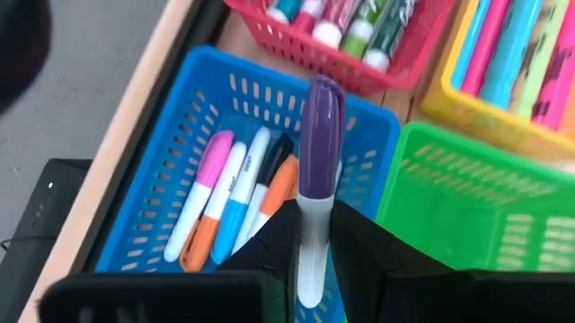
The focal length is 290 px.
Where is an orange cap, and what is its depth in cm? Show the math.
Location: (284, 180)
Edge pixels: (271, 181), (292, 190)
Size in pixels = sqrt((292 - 271)^2 + (190 - 181)^2) = 23 px
True size ≈ 1.3 cm
Distance from the camera = focal length * true size / size in pixels = 290 * 1.3 / 23 = 16.4 cm
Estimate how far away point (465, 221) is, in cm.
19.6
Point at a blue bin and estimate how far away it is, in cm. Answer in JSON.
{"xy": [230, 94], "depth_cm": 17.6}
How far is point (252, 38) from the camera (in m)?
0.21
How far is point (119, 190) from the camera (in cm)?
17.3
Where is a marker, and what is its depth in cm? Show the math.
Location: (212, 161)
Edge pixels: (172, 261), (225, 130)
Size in pixels = sqrt((225 - 172)^2 + (261 - 130)^2) = 141 px
True size ≈ 8.6 cm
Distance from the camera = focal length * true size / size in pixels = 290 * 8.6 / 141 = 17.7 cm
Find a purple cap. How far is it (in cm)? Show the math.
Location: (324, 110)
Edge pixels: (315, 198), (327, 77)
Size in pixels = sqrt((327 - 315)^2 + (198 - 77)^2) = 122 px
True size ≈ 3.8 cm
Distance from the camera = focal length * true size / size in pixels = 290 * 3.8 / 122 = 9.0 cm
